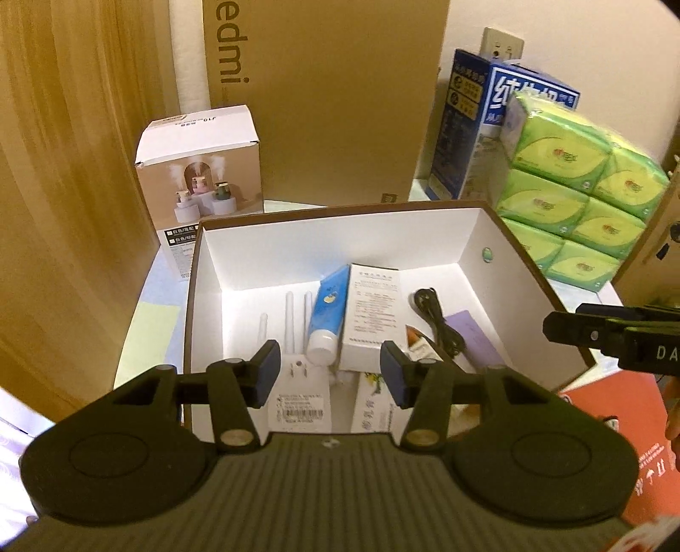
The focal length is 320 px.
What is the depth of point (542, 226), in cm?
37.7
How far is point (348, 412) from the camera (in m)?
0.286
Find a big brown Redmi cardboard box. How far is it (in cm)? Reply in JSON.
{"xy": [340, 98], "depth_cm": 37.5}
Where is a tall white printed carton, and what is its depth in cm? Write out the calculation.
Position in the image: (371, 316)
Edge pixels: (344, 317), (405, 324)
Size in pixels = sqrt((405 - 344)^2 + (324 - 317)^2) = 61 px
True size ≈ 5.9 cm
Depth = focal length * true size / size in pixels = 320 * 5.9 / 61 = 31.0 cm
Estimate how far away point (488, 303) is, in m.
0.379
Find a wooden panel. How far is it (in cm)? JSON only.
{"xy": [72, 170], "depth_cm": 21.5}
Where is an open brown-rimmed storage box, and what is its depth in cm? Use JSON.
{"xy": [475, 238], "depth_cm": 39.1}
